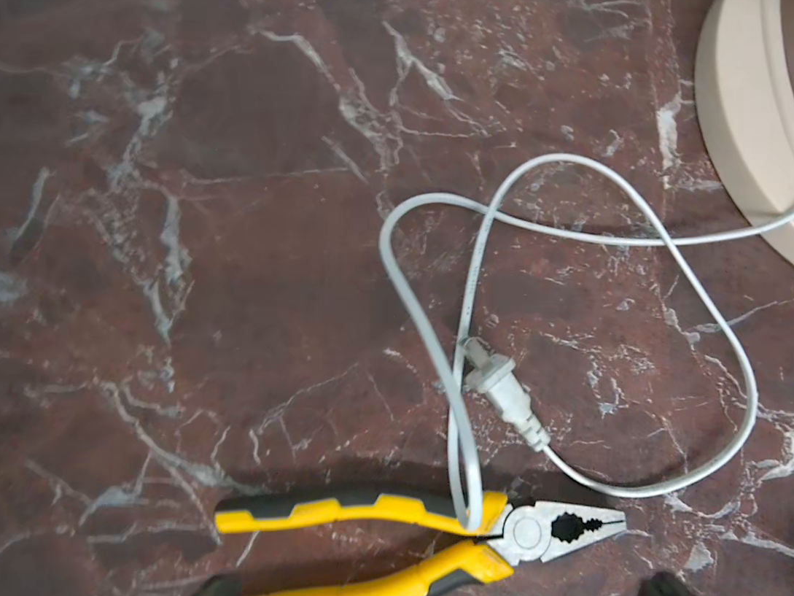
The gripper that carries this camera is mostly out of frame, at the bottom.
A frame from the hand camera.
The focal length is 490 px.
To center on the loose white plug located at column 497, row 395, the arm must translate right.
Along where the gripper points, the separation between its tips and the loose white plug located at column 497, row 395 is 114 mm.
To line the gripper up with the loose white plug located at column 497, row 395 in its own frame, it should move 25 mm right and 37 mm down.
